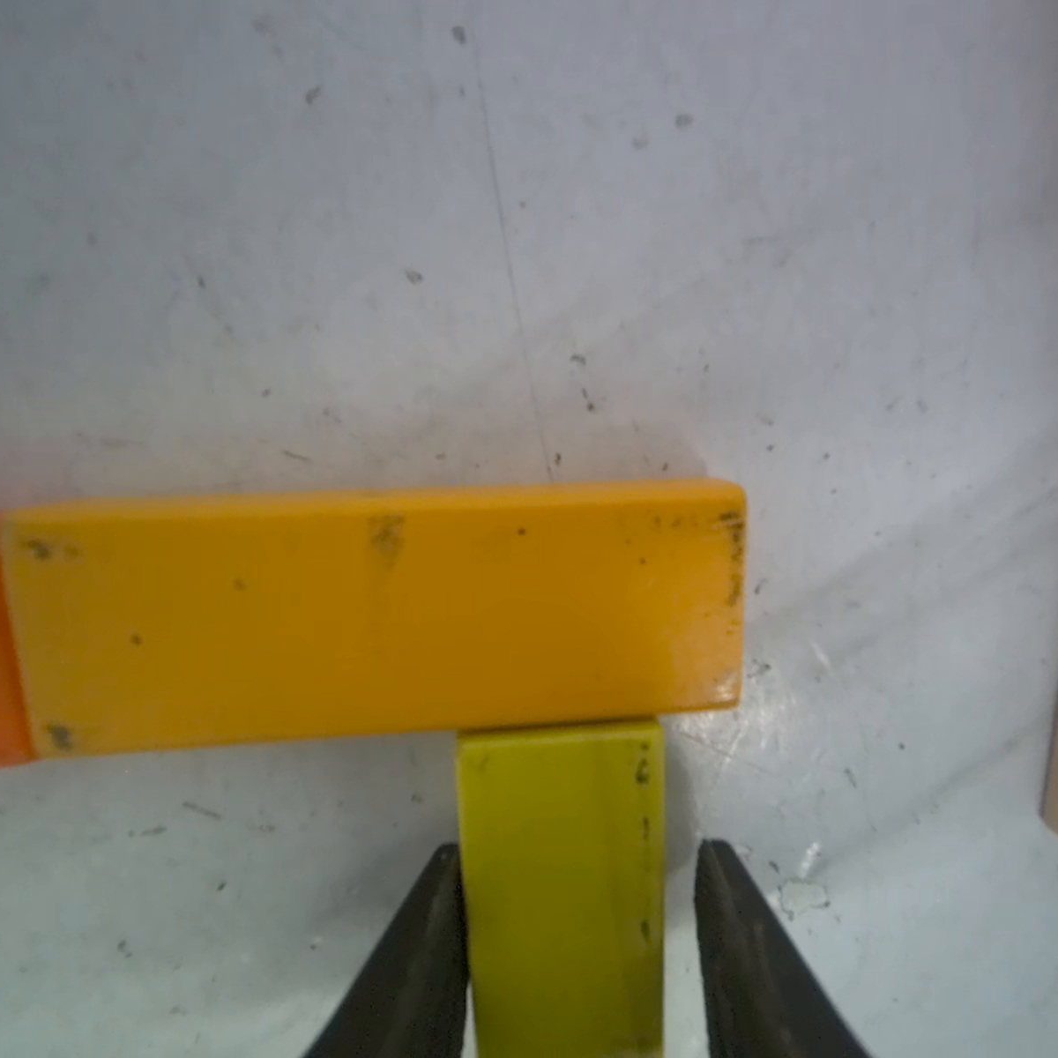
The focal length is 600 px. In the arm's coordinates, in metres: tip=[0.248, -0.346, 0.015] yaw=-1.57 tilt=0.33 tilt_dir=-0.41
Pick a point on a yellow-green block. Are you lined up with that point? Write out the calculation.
Yellow-green block: at (560, 868)
Going straight down, the gripper lands at: (568, 867)
Gap right in the image ≈ -0.002 m
Gap up in the image ≈ 0.009 m
Image right, in the arm's axes = (cos(yaw), sin(yaw)) = (cos(-1.57), sin(-1.57)) = (0.001, -1.000)
Image up, in the arm's axes = (-sin(yaw), cos(yaw)) = (1.000, 0.001)
Move = gap right × image right + gap up × image up = -0.002 × (0.001, -1.000) + 0.009 × (1.000, 0.001) = (0.009, 0.002) m
Target = tip + move = (0.248, -0.346) + (0.009, 0.002) = (0.257, -0.344) m
Distance to move = √(0.009² + 0.002²) = 0.009 m
Lined up (within 0.02 m)? 0.009 < 0.02, so yes
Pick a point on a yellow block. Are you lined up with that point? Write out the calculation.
Yellow block: at (372, 613)
Going straight down, the gripper lands at: (568, 867)
Gap right in the image ≈ -0.026 m
Gap up in the image ≈ 0.043 m
Image right, in the arm's axes = (cos(yaw), sin(yaw)) = (cos(-1.57), sin(-1.57)) = (0.001, -1.000)
Image up, in the arm's axes = (-sin(yaw), cos(yaw)) = (1.000, 0.001)
Move = gap right × image right + gap up × image up = -0.026 × (0.001, -1.000) + 0.043 × (1.000, 0.001) = (0.043, 0.026) m
Target = tip + move = (0.248, -0.346) + (0.043, 0.026) = (0.291, -0.320) m
Distance to move = √(0.043² + 0.026²) = 0.050 m
Lined up (within 0.02 m)? 0.050 ≥ 0.02, so no
